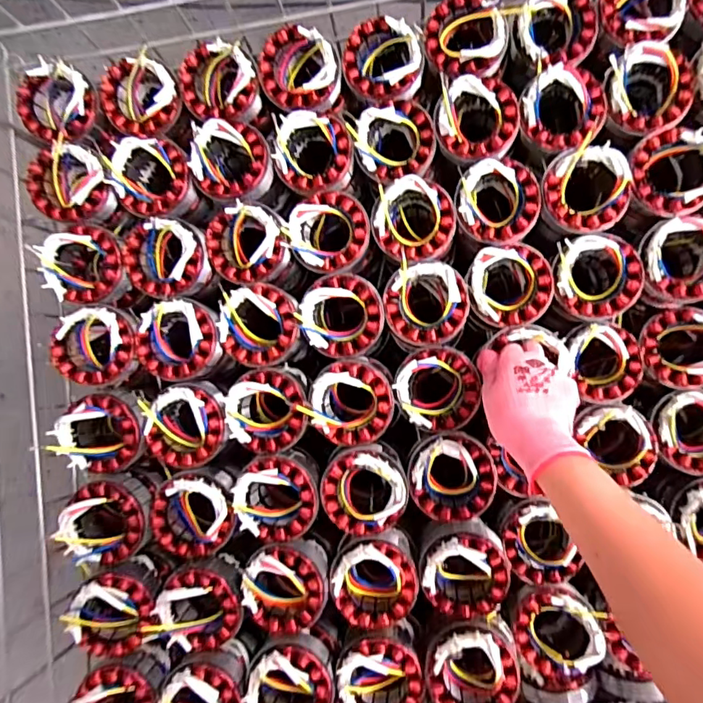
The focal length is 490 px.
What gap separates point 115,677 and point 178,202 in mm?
479

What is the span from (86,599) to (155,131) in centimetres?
48.8

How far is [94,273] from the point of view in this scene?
0.589 meters

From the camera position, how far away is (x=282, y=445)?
0.514m

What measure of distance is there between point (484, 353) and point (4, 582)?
1.560 ft

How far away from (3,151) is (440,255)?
461 millimetres

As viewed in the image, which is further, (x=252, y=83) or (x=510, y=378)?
(x=252, y=83)

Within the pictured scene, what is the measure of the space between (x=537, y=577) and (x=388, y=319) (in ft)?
1.015

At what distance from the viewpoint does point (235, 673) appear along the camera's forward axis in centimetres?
52.1

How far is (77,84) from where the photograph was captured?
0.524 metres

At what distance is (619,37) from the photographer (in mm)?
487

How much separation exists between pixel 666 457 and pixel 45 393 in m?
0.643

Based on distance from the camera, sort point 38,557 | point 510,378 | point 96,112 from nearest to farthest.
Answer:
point 510,378 → point 38,557 → point 96,112

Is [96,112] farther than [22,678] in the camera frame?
Yes

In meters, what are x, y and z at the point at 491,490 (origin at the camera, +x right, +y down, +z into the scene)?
(0.139, 0.136, 0.487)

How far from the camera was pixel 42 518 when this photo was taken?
1.636 feet

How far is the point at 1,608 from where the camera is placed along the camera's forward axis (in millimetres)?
447

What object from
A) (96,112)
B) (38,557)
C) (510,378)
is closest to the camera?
(510,378)

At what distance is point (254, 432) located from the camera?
52.2 centimetres

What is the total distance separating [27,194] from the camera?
530mm

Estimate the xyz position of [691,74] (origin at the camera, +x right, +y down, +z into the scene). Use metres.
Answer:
(0.347, -0.283, 0.474)

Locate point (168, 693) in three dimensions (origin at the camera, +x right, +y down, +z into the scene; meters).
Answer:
(-0.174, 0.327, 0.498)
